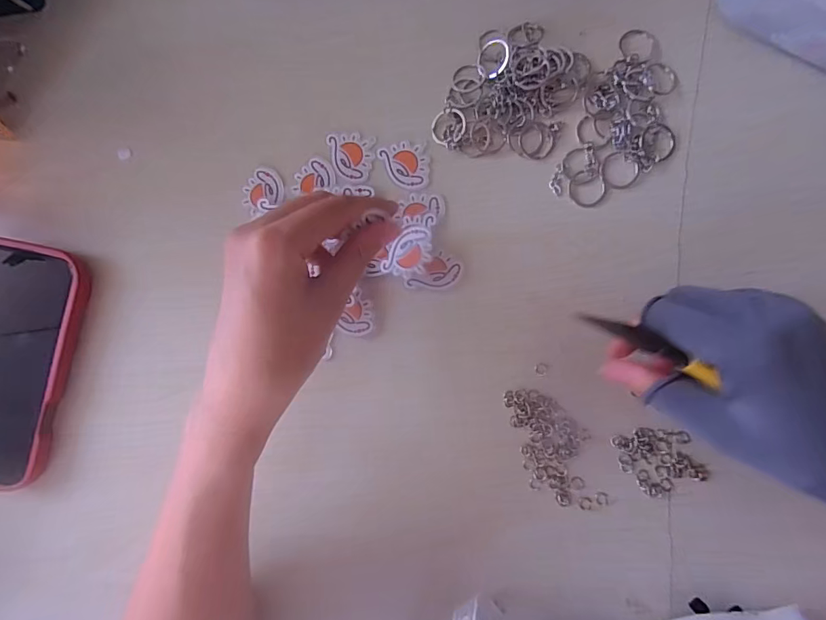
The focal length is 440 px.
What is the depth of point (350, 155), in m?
0.305
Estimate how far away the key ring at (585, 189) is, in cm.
29.2
